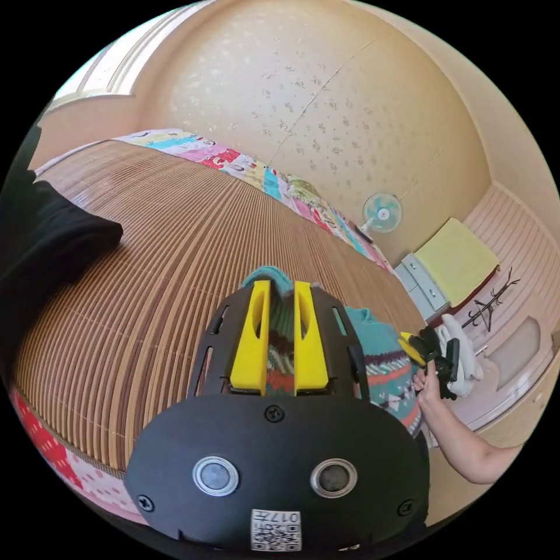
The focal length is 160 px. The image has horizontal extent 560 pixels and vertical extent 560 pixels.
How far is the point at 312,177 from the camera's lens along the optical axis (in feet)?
4.966

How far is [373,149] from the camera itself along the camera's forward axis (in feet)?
4.054

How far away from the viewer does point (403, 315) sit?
0.811 meters

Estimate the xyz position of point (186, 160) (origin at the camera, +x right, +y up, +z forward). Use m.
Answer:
(-0.486, 0.636, 0.599)

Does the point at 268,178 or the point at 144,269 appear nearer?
the point at 144,269

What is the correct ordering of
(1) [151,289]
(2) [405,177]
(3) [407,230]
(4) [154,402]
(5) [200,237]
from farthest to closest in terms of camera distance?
(3) [407,230]
(2) [405,177]
(5) [200,237]
(1) [151,289]
(4) [154,402]

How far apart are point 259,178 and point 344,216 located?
125.5 cm

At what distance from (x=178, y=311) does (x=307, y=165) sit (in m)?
1.814

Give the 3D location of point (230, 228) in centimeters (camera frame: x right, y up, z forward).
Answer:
(-14.1, 15.7, 41.8)

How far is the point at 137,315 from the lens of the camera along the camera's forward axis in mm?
169

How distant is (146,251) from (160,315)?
134 millimetres

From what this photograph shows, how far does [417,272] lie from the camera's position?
6.660 feet

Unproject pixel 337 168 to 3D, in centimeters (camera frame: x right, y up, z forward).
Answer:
(58.5, 125.5, 143.3)

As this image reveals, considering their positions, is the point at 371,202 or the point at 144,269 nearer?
the point at 144,269

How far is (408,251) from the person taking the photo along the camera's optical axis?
2.193m

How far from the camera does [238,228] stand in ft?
1.434

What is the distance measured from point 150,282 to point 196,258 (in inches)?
4.05

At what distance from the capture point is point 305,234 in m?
0.705

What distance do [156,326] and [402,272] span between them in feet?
9.784

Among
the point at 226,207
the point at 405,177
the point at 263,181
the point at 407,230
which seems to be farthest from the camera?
the point at 407,230

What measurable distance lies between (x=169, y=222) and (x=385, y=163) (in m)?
2.140

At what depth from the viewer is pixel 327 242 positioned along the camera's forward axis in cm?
80.7
